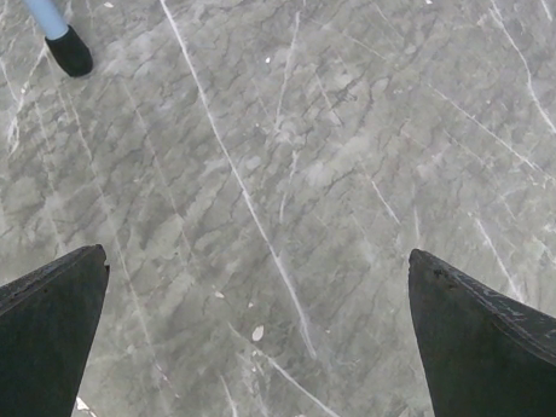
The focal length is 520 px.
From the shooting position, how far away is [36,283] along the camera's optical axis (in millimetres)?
111

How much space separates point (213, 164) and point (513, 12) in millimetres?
260

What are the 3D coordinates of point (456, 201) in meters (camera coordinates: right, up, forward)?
(0.110, 0.005, 0.323)

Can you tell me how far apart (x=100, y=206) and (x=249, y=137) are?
0.10 meters

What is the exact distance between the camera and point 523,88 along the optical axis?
0.36 m

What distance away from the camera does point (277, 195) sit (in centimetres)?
30.6

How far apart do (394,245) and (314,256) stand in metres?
0.05

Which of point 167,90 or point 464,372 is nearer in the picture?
point 464,372

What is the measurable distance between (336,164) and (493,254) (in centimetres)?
10.9

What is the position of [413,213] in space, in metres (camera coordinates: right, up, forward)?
(0.082, -0.003, 0.316)

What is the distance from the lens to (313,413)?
268 mm

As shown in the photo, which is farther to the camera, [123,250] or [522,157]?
[522,157]

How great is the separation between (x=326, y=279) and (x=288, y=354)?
0.05 metres

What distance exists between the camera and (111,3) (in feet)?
1.09

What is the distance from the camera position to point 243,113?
321 millimetres

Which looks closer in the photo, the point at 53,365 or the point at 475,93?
the point at 53,365

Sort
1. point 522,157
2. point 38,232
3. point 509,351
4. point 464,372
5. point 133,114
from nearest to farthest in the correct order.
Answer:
point 509,351
point 464,372
point 38,232
point 133,114
point 522,157

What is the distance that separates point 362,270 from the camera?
0.30 m

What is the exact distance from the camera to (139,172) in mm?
297

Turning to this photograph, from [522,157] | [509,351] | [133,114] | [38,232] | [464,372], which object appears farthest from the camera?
[522,157]

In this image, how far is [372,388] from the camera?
0.28 meters

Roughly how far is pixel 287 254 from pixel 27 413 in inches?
7.84

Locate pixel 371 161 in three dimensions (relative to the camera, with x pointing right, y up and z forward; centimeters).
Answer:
(5.8, 2.9, 32.4)
